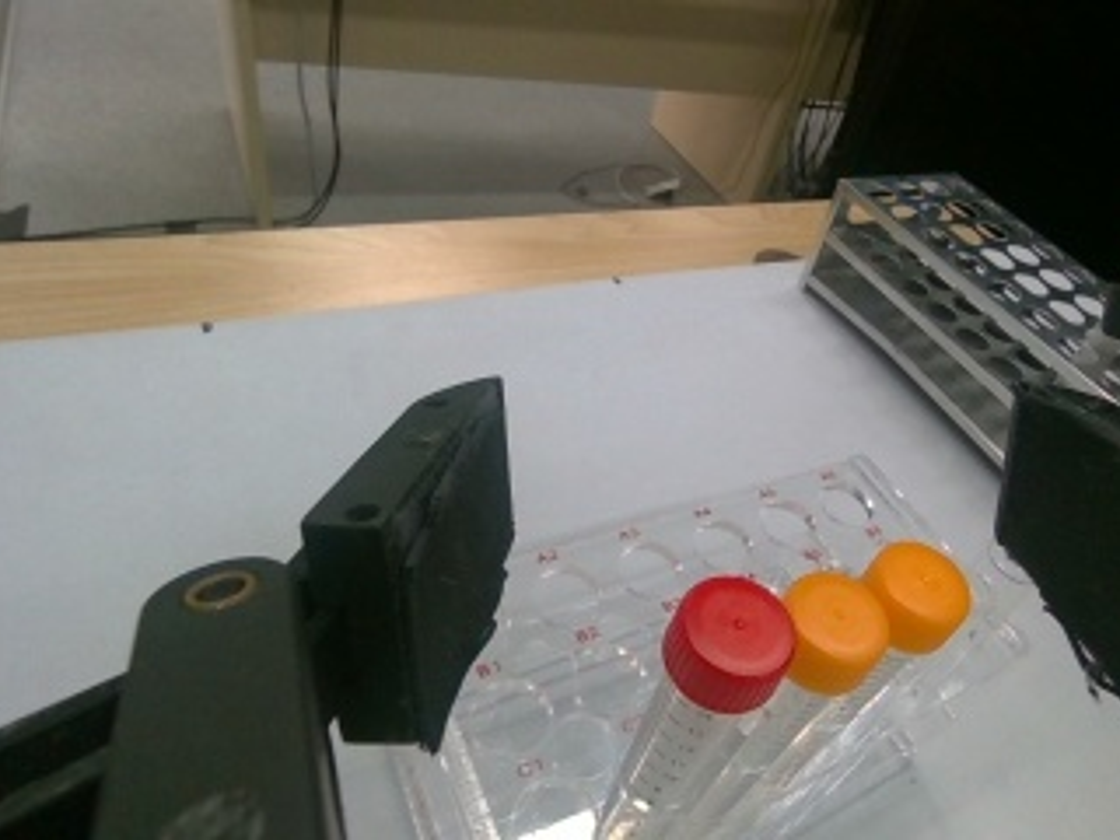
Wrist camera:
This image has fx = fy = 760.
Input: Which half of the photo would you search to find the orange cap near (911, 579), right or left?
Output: Right.
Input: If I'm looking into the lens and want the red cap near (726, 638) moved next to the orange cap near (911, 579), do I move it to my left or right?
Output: Left.
